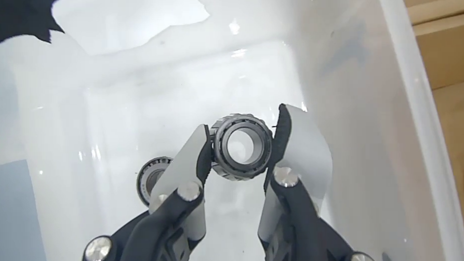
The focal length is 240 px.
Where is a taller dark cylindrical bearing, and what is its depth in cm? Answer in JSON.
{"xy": [234, 167], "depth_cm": 12.0}
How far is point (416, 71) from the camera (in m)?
0.08
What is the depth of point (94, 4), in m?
0.11
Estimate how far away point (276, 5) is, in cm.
14.2
